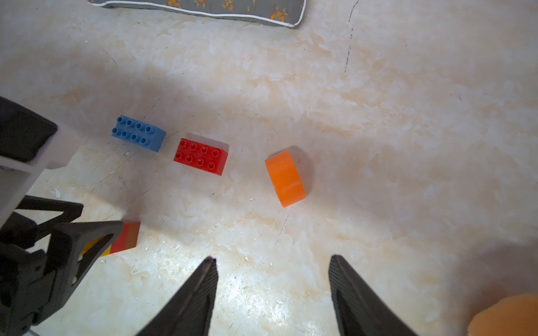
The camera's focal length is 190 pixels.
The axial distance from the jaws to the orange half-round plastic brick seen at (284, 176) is 13.1 centimeters.
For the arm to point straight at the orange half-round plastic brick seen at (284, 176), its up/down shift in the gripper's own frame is 2.3 centimeters down.
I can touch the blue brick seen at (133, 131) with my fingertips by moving 20.0 centimeters left, 0.8 centimeters up and 19.9 centimeters forward.
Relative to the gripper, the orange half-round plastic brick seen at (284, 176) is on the right.
